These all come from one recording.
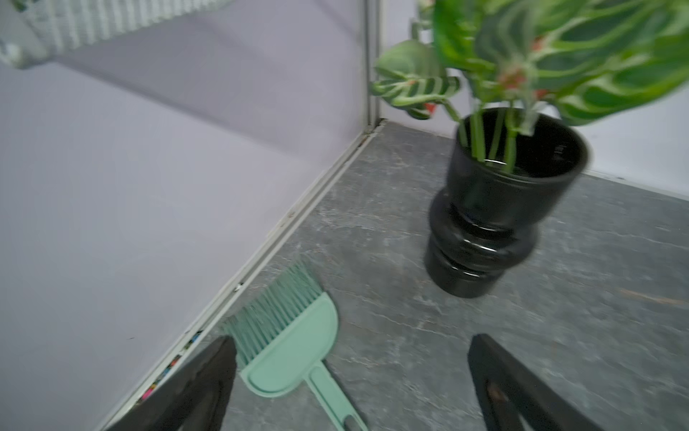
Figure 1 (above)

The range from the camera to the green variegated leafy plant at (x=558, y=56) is 9.0cm.
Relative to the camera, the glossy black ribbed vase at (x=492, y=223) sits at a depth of 21.1cm.
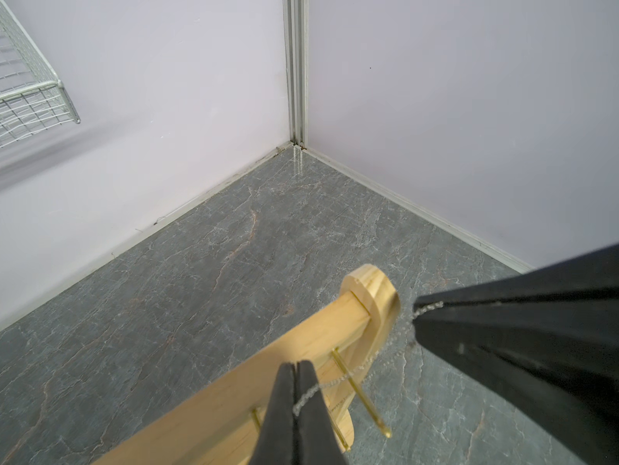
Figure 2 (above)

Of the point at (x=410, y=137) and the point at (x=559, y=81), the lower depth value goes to the point at (x=559, y=81).
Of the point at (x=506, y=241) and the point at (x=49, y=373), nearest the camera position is the point at (x=49, y=373).
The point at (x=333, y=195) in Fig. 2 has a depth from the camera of 57.6cm.
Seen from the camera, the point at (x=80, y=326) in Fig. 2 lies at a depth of 38.3cm.
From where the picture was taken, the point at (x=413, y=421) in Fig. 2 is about 33.1cm away.
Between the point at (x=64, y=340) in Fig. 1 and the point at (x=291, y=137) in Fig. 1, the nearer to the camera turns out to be the point at (x=64, y=340) in Fig. 1.
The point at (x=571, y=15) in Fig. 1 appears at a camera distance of 8.1cm.
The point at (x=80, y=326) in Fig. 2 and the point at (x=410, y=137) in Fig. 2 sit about 66.0cm from each other.
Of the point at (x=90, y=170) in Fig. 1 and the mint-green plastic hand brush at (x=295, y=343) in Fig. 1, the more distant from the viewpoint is the mint-green plastic hand brush at (x=295, y=343) in Fig. 1.
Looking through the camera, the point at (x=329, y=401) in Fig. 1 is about 24.2cm away.
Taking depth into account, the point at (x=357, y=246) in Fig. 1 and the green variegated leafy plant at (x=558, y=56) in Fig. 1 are 28.7cm apart.
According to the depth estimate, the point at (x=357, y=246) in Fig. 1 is 35.1cm from the camera.
